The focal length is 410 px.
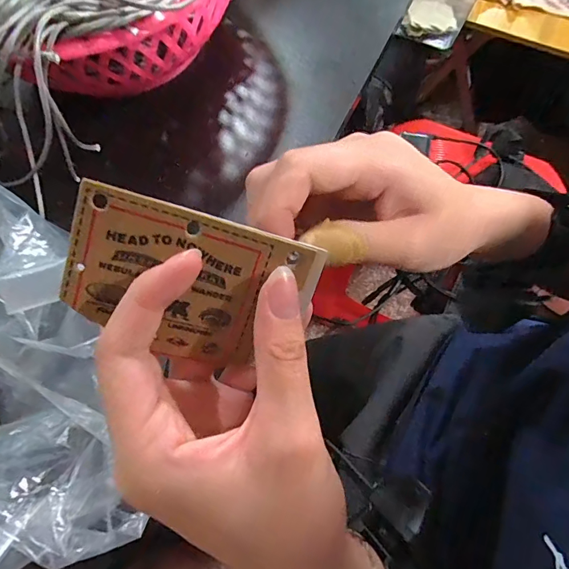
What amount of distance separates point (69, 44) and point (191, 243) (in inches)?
9.94

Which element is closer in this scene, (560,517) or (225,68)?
(560,517)

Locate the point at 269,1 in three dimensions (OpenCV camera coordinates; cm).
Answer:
(-2.0, -39.6, 57.0)

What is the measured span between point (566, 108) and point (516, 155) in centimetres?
59.9

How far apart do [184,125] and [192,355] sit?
1.054ft

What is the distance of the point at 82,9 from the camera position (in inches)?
11.47

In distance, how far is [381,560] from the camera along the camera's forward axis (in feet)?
0.711

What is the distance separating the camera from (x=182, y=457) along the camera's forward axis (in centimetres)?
12.7

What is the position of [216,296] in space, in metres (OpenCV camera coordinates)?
(-0.024, 0.004, 0.145)

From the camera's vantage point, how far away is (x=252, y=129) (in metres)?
0.399

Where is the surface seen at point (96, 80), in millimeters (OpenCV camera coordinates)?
(-159, -172, 344)

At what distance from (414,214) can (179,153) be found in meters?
0.281

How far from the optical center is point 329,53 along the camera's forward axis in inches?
24.43

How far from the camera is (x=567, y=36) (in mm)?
706

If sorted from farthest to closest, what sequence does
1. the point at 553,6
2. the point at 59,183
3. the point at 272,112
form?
the point at 553,6, the point at 272,112, the point at 59,183

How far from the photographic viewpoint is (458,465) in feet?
1.042

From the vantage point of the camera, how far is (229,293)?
0.478 feet

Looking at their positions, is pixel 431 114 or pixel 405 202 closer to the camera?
pixel 405 202

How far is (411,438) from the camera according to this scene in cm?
37.3

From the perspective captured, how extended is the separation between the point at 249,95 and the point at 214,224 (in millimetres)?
327

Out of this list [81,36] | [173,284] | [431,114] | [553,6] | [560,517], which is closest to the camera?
[173,284]

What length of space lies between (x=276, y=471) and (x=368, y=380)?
1.171 ft
